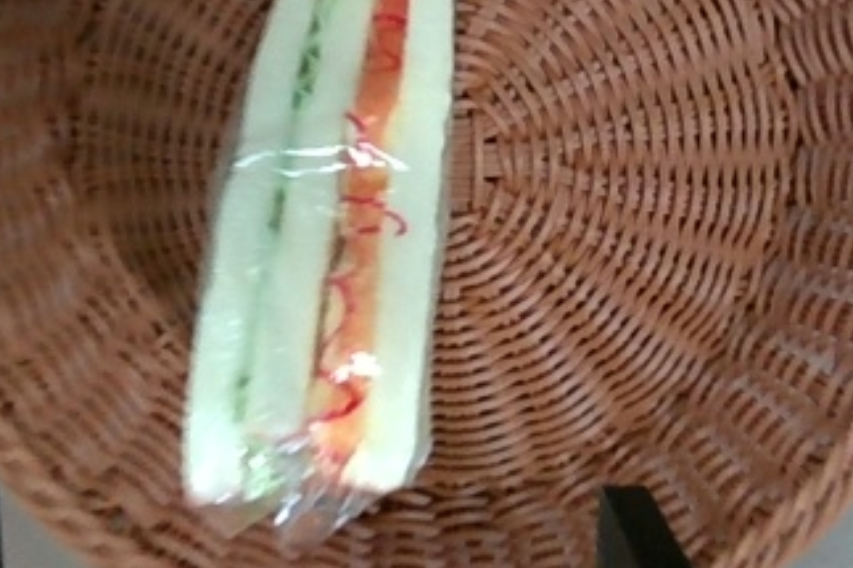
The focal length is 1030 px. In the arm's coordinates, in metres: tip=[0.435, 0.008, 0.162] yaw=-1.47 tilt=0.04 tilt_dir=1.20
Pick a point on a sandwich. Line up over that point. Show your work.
Sandwich: pixel (326, 244)
Spot straight below the gripper: (382, 387)
Gap right in the image ≈ -0.014 m
Gap up in the image ≈ 0.026 m
Image right, in the arm's axes = (cos(yaw), sin(yaw)) = (cos(-1.47), sin(-1.47)) = (0.101, -0.995)
Image up, in the arm's axes = (-sin(yaw), cos(yaw)) = (0.995, 0.101)
Move = gap right × image right + gap up × image up = -0.014 × (0.101, -0.995) + 0.026 × (0.995, 0.101) = (0.024, 0.017) m
Goal = tip + move = (0.435, 0.008) + (0.024, 0.017) = (0.459, 0.025) m
Length of the move = √(0.024² + 0.017²) = 0.029 m
Lined up before the move (within 0.02 m)? 0.029 ≥ 0.02, so no
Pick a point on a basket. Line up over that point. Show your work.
Basket: pixel (740, 54)
Spot straight below the gripper: (382, 387)
Gap right in the image ≈ 0.097 m
Gap up in the image ≈ 0.065 m
Image right, in the arm's axes = (cos(yaw), sin(yaw)) = (cos(-1.47), sin(-1.47)) = (0.101, -0.995)
Image up, in the arm's axes = (-sin(yaw), cos(yaw)) = (0.995, 0.101)
Move = gap right × image right + gap up × image up = 0.097 × (0.101, -0.995) + 0.065 × (0.995, 0.101) = (0.074, -0.090) m
Goal = tip + move = (0.435, 0.008) + (0.074, -0.090) = (0.509, -0.082) m
Length of the move = √(0.074² + (-0.090)²) = 0.117 m
Lined up before the move (within 0.02 m)? 0.117 ≥ 0.02, so no
